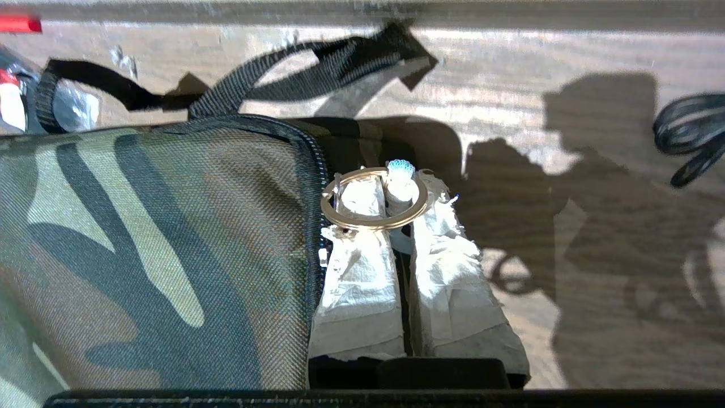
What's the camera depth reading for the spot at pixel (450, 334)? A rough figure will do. approximately 3 inches
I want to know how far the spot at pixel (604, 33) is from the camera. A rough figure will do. approximately 9 inches
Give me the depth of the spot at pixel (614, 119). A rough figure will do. approximately 9 inches
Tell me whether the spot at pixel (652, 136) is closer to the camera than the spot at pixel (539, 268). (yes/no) yes
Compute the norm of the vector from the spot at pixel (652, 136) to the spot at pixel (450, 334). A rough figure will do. approximately 9 inches
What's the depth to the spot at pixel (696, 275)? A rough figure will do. approximately 9 inches
